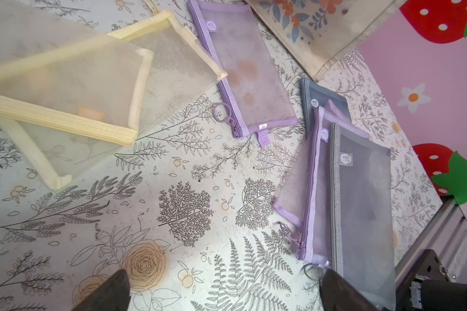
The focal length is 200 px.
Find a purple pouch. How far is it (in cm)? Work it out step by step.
Pixel: (257, 103)
Opposite edges: (207, 2), (267, 144)
Apparent size = sqrt((267 - 207)^2 + (144 - 2)^2) = 154 px
Actual size ≈ 22.9 cm
Depth = focal length * actual size / apparent size = 200 * 22.9 / 154 = 29.7 cm
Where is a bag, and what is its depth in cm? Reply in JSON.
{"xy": [316, 95], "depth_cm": 34.3}
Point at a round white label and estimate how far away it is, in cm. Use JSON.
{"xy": [345, 157], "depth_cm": 30.2}
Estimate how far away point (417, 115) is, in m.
0.46
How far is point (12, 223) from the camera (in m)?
0.15
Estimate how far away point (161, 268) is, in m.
0.18
